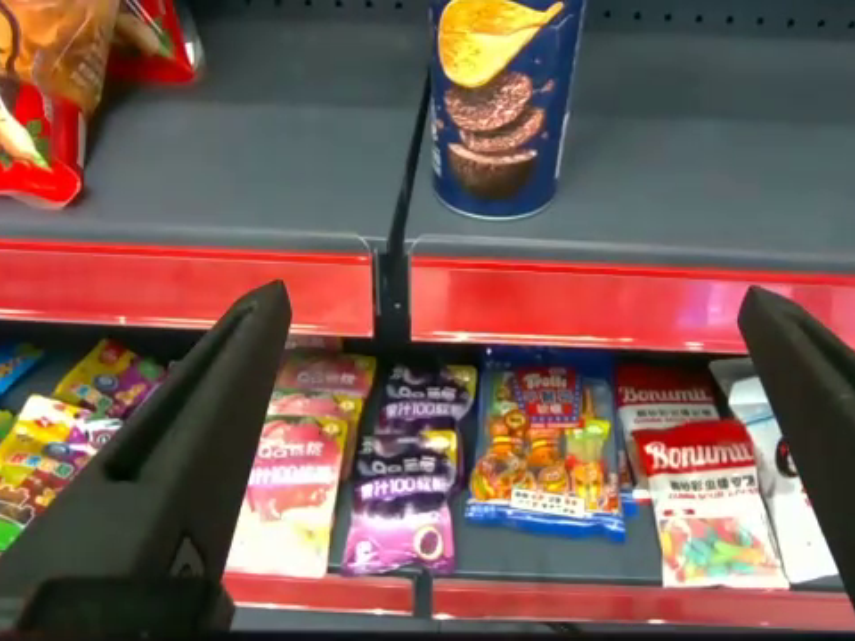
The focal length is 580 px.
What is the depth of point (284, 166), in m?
0.311
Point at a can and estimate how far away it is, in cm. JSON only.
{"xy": [504, 41], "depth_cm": 22.0}
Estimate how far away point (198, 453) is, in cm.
8.3
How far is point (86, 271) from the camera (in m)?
0.273
